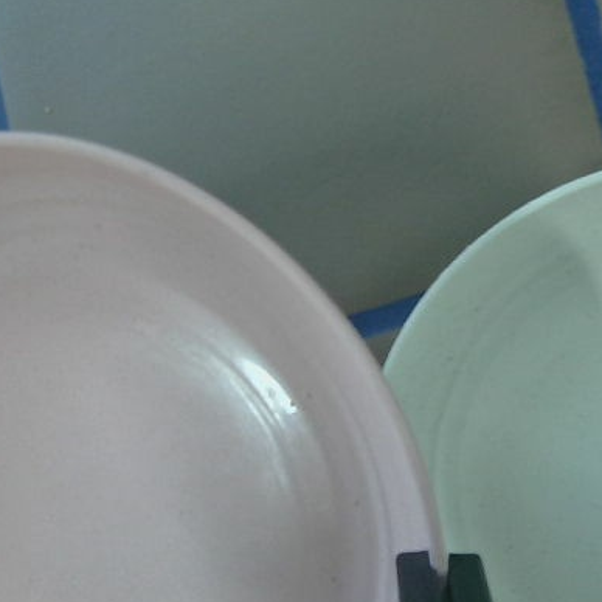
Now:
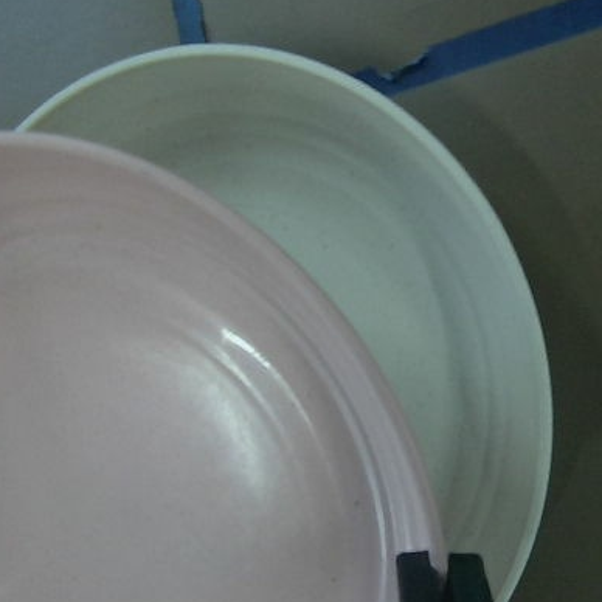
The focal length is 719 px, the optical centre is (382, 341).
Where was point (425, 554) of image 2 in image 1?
on the gripper
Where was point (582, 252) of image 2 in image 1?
out of view
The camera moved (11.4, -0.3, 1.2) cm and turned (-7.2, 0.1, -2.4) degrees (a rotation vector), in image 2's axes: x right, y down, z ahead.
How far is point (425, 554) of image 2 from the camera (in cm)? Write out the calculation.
In image 1: it moves with the camera, so can't triangulate
Estimated depth ≈ 15.9 cm
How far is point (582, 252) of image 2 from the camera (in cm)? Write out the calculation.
In image 1: out of view, so can't triangulate
Estimated depth ≈ 19.7 cm
